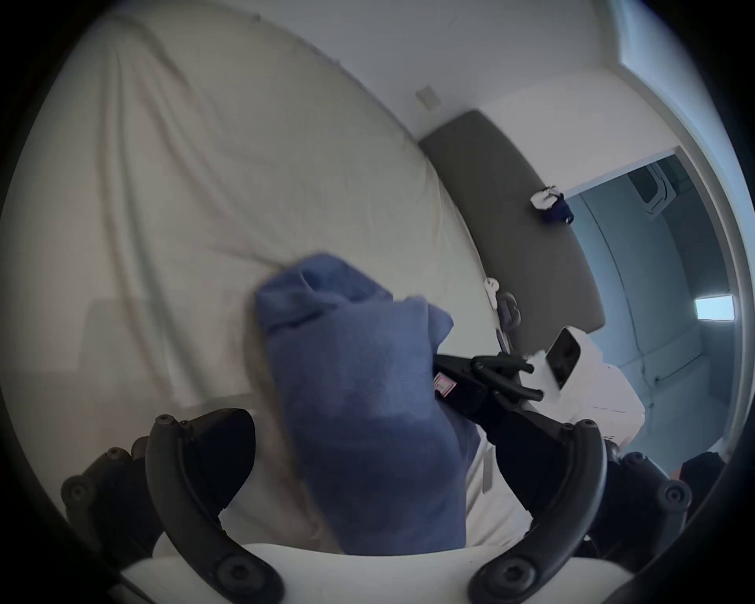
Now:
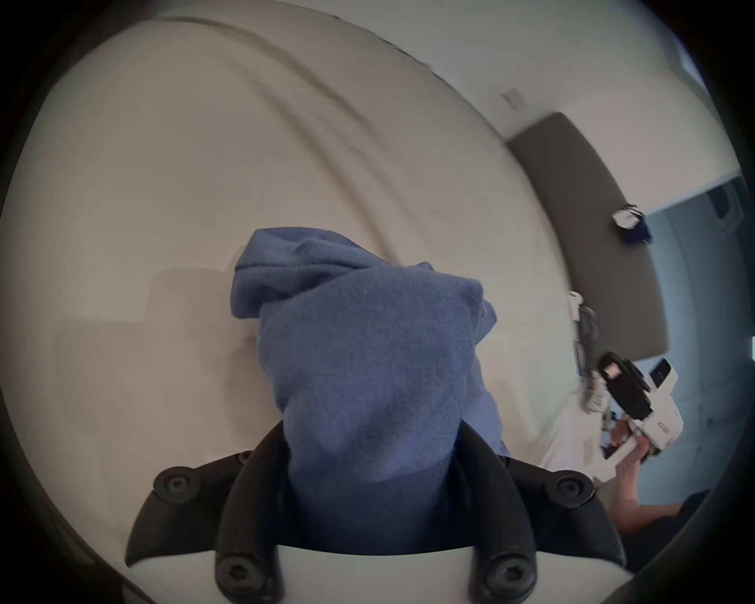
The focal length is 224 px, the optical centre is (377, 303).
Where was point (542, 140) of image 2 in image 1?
[455, 135]
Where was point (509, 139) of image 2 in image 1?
[421, 138]
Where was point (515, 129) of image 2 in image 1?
[428, 129]
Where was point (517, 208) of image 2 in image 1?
[406, 184]
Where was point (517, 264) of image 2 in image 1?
[388, 233]
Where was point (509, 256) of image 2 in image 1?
[370, 220]
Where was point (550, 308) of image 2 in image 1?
[454, 292]
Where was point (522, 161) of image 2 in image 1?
[433, 157]
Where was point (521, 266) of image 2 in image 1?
[398, 237]
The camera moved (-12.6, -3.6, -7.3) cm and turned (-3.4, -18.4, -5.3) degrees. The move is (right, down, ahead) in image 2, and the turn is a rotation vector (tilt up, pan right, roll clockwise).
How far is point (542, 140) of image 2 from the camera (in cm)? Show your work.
Same point in image 1: (455, 135)
Lens distortion: too large to triangulate
Estimated depth ~ 88.5 cm
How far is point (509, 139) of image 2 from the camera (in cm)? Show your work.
Same point in image 1: (421, 138)
Lens distortion: too large to triangulate
Estimated depth ~ 108.5 cm
